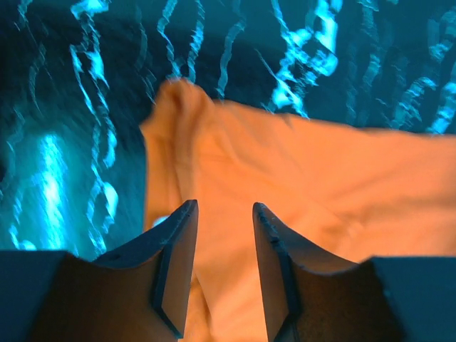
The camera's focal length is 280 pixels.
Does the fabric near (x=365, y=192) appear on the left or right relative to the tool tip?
right
